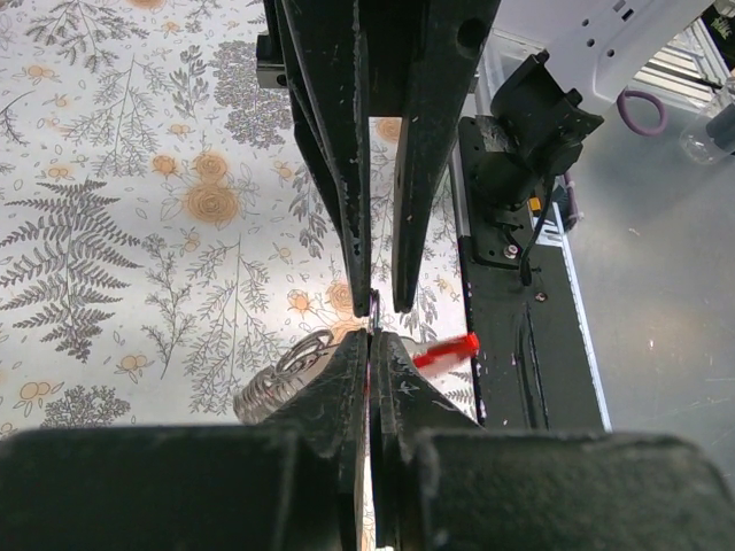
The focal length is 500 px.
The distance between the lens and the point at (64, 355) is 342 mm.
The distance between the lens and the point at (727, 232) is 631 mm.
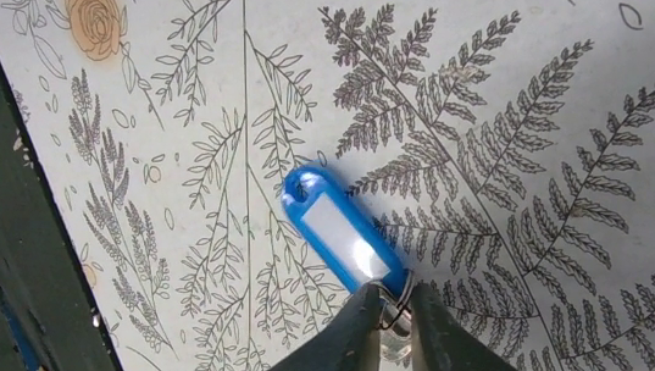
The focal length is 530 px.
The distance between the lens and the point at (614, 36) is 111 mm.
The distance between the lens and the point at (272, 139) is 167 mm.
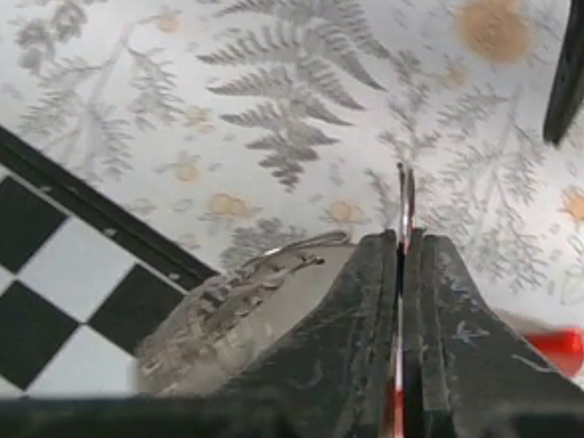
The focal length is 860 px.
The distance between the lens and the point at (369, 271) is 120 mm.
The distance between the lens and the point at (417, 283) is 115 mm.
